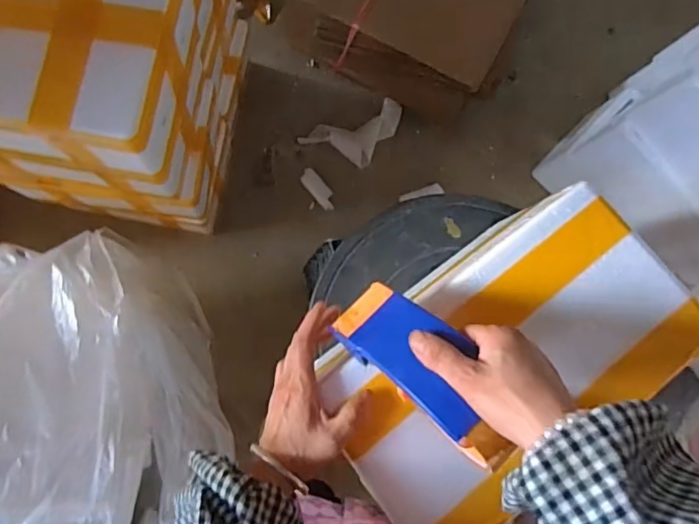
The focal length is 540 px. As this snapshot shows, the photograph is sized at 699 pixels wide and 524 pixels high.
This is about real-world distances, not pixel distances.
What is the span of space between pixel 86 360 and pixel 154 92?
0.41 meters

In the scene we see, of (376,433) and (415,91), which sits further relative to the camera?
(415,91)

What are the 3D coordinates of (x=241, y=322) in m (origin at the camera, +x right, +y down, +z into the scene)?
(-0.223, 0.120, 1.088)

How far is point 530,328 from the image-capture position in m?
0.50

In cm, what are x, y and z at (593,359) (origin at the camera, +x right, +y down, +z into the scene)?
(20.8, 8.2, 51.3)

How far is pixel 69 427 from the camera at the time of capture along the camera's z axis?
2.407ft

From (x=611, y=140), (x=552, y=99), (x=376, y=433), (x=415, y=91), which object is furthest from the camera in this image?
(x=552, y=99)

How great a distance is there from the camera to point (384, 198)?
118.5 cm

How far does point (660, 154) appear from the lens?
0.95m

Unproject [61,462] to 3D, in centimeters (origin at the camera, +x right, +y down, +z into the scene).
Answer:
(-40.6, 28.1, 73.6)

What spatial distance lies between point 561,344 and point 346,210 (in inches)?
27.92

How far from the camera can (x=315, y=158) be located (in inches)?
45.48

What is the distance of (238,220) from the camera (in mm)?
1087

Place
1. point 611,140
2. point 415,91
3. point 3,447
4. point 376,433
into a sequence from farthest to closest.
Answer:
point 415,91, point 611,140, point 3,447, point 376,433

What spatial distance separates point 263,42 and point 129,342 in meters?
0.78

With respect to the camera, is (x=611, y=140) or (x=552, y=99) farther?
(x=552, y=99)

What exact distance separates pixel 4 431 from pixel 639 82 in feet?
4.31

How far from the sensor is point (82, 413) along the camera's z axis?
740mm

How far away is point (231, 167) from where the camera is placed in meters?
1.10

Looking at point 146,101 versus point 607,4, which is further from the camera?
point 607,4

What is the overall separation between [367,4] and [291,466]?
94.9 cm

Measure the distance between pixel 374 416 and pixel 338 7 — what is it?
2.922 ft

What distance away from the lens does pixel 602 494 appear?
28.7 centimetres
